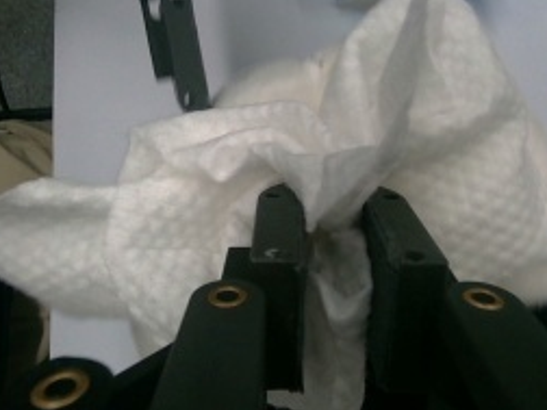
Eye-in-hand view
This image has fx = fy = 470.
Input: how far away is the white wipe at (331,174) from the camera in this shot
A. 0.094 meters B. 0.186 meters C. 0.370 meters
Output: A
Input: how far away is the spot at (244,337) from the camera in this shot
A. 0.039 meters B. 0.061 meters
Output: B
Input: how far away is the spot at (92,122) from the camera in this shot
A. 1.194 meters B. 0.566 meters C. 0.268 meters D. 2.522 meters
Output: C
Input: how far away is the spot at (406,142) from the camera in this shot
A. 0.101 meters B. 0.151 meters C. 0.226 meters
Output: A
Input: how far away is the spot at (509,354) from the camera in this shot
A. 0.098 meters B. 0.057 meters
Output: B
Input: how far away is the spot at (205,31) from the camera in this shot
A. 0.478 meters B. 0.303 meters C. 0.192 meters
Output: B
